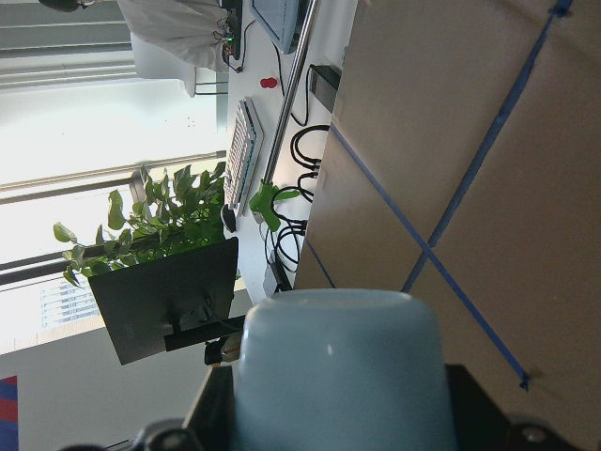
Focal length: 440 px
deeper object, pixel column 377, row 54 vs pixel column 448, row 36: pixel column 377, row 54
deeper object, pixel column 97, row 299 vs pixel column 186, row 303: pixel column 186, row 303
deeper object, pixel column 494, row 117 vs pixel column 230, row 82: pixel column 230, row 82
range to pixel column 502, row 14: 13.1 in
pixel column 502, row 14 to pixel column 494, row 117 straight line: 3.1 in
